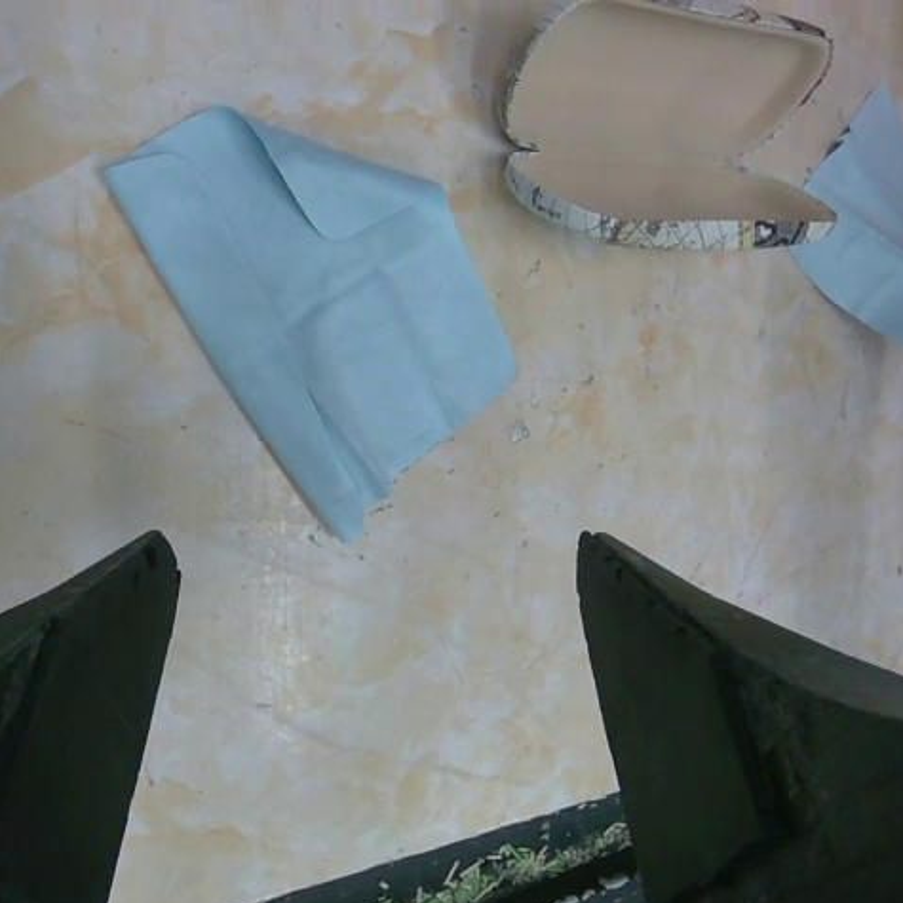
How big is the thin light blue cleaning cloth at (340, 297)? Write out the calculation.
Real size ≈ 13.2 cm
Edge pixels: (228, 108), (429, 448)
Apparent size = √((429 - 228)² + (448 - 108)²) = 395 px
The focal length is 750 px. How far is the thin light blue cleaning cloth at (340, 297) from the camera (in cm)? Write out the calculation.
Depth = focal length · real size / apparent size = 750 · 13.2 / 395 = 25.1 cm
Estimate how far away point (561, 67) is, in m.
0.26
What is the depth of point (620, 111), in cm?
30.7
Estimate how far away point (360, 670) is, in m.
0.27
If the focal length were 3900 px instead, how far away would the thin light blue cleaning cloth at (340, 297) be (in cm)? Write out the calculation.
Depth = focal length · real size / apparent size = 3900 · 13.2 / 395 = 130.3 cm
